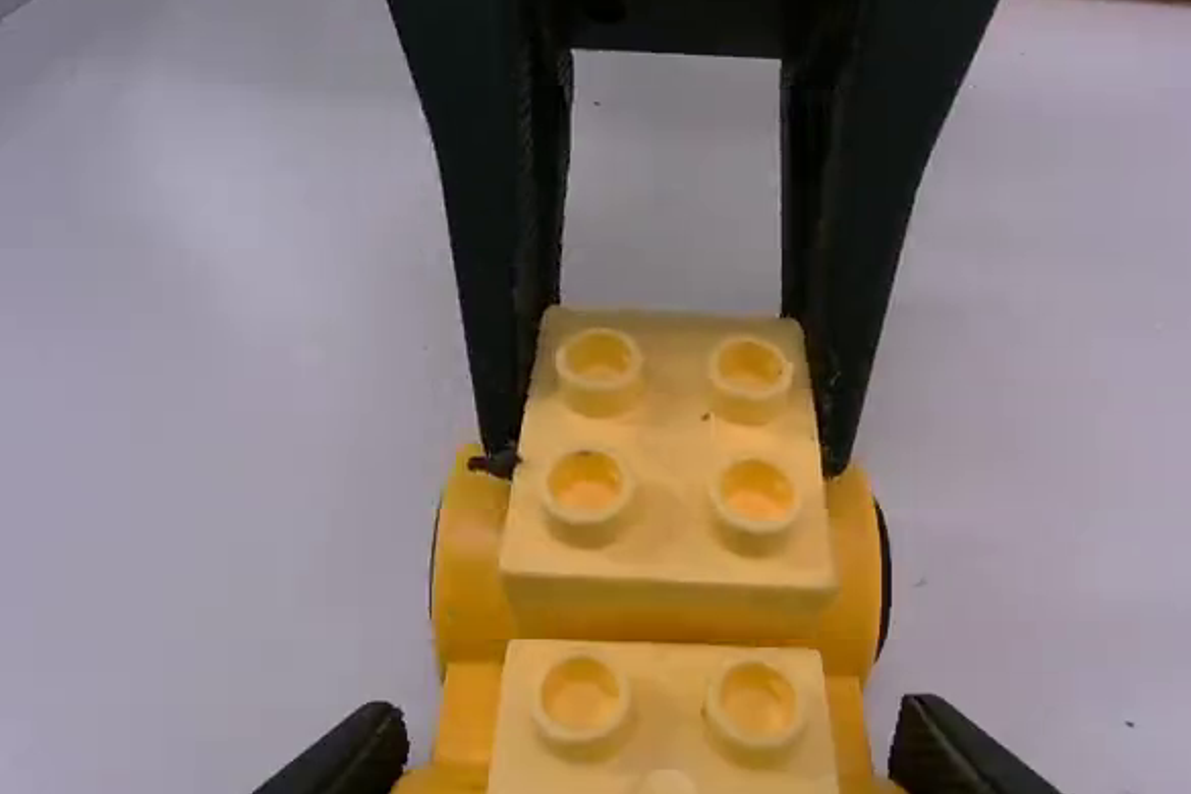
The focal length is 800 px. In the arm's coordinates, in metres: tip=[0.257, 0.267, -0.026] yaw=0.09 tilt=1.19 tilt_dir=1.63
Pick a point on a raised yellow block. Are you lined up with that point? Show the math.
Raised yellow block: pixel (662, 444)
Where the gripper would land if lowered straight down: (660, 746)
Offset right in the picture: about -0.001 m
Offset up in the picture: about 0.019 m
Picture right, in the arm's axes = (cos(yaw), sin(yaw)) = (cos(0.09), sin(0.09)) = (0.996, 0.090)
Picture up, in the arm's axes = (-sin(yaw), cos(yaw)) = (-0.090, 0.996)
Move = offset right * picture right + offset up * picture up = -0.001 * (0.996, 0.090) + 0.019 * (-0.090, 0.996) = (-0.003, 0.019) m
Goal = tip + move = (0.257, 0.267) + (-0.003, 0.019) = (0.254, 0.286) m
Length of the move = sqrt((-0.003)^2 + 0.019^2) = 0.019 m
Lined up (within 0.02 m)? 0.019 < 0.02, so yes
